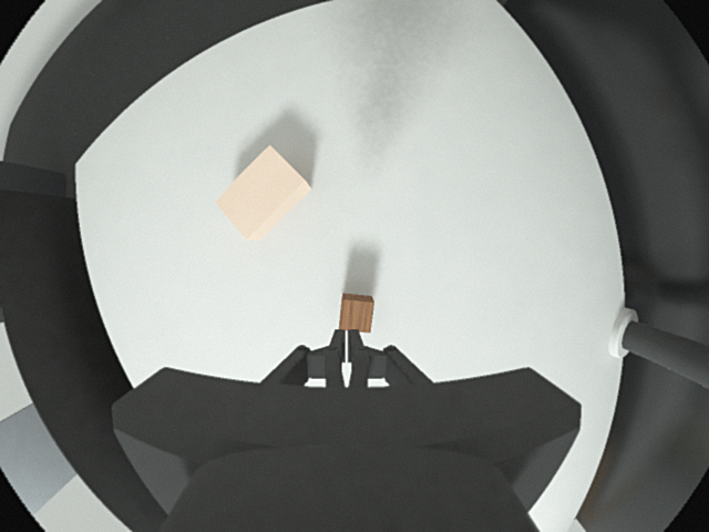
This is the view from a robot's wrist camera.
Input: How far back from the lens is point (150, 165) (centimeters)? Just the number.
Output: 23.6
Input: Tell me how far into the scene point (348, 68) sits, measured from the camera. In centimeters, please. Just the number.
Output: 23.2
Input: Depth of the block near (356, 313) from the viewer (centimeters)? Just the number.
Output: 22.3
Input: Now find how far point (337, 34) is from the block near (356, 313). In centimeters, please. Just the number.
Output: 33.7
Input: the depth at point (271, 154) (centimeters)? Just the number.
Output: 20.6
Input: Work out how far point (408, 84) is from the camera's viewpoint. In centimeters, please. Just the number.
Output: 23.5
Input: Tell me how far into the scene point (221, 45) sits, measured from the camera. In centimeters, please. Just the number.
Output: 22.4
